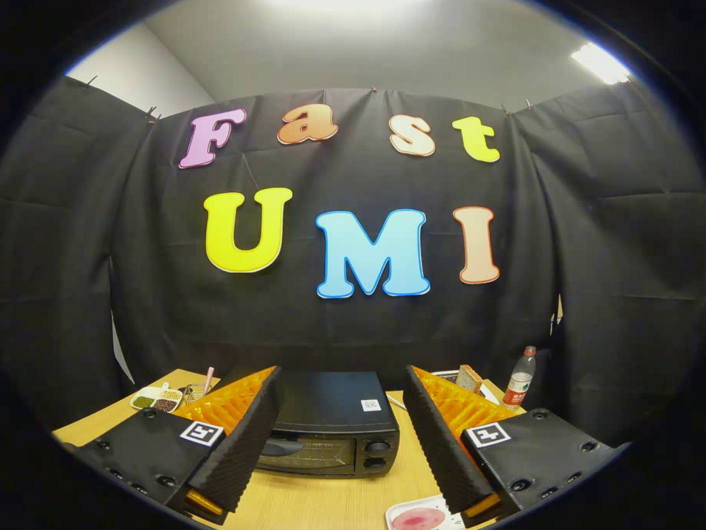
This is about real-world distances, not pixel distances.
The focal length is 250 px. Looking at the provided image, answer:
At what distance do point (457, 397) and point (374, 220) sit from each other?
705 millimetres

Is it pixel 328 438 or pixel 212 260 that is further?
pixel 212 260

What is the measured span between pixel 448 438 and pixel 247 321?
2.457 ft

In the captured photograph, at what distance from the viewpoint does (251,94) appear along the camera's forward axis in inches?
32.36

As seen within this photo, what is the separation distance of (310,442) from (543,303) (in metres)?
0.936

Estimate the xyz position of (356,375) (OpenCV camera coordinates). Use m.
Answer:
(0.008, 0.266, 0.478)

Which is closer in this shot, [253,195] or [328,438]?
[328,438]

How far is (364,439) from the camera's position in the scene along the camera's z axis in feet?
0.857

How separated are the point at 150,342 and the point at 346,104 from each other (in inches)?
51.12

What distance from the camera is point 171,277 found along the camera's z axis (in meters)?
0.689

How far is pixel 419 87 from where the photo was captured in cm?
85.4

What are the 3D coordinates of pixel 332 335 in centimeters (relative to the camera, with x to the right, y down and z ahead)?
(-6.2, 24.2, 72.5)

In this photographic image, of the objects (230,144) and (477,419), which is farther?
(230,144)

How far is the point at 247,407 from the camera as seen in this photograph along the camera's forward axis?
8.5 cm

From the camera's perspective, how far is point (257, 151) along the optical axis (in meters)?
0.750

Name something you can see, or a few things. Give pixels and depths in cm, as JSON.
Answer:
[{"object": "black toaster oven", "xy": [333, 433], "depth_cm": 26.8}]

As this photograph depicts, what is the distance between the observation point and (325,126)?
30.53 inches

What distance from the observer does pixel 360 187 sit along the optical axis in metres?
0.766
